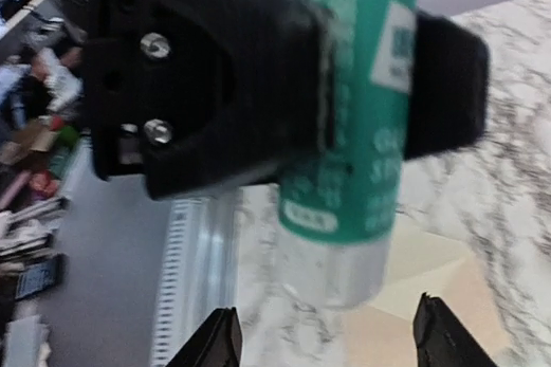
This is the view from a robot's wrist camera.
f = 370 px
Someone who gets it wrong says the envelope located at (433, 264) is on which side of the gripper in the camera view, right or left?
Left.
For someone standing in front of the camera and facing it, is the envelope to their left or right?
Left.
